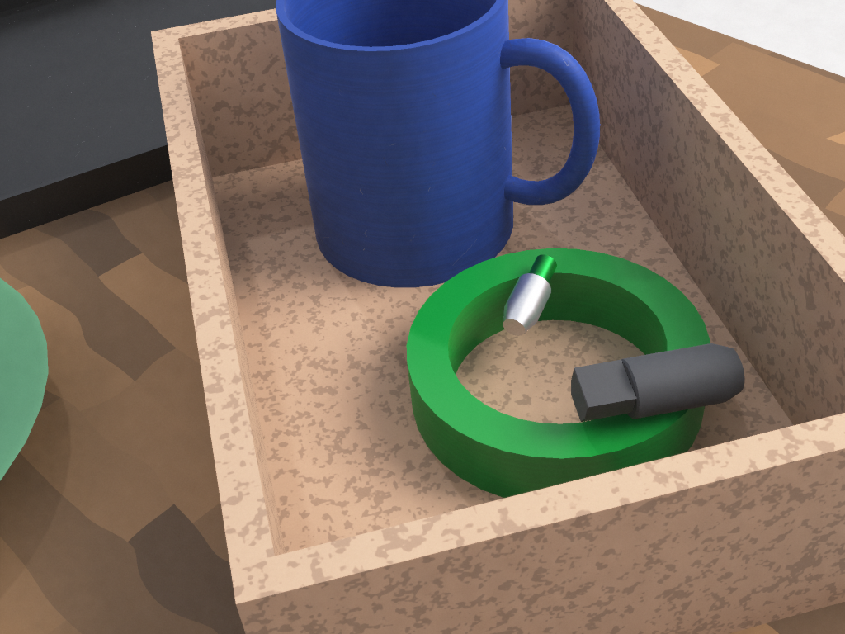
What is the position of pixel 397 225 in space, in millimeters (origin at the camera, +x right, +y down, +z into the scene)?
(-10, -35, 432)

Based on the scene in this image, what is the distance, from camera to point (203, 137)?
0.508 metres

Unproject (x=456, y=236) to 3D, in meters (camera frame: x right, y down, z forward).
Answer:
(0.014, -0.032, 0.441)

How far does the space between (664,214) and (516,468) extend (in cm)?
15.2

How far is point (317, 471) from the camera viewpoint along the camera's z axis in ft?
1.260

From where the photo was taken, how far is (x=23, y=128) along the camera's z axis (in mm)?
568

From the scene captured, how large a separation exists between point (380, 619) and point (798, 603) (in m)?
0.131

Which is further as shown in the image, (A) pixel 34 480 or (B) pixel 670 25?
(B) pixel 670 25

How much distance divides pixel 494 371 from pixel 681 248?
98mm

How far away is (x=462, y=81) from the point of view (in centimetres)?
39.8

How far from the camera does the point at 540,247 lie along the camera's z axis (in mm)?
466

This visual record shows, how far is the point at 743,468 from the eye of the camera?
280mm

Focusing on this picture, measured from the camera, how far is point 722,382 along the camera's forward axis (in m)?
0.350

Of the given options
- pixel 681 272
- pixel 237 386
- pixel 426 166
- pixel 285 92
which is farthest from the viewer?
pixel 285 92

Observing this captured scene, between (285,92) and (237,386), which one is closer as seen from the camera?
(237,386)

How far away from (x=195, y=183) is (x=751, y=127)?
27.4 centimetres

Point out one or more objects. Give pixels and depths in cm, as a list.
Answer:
- plug (658, 382): 34.7 cm

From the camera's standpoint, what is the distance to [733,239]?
398 millimetres
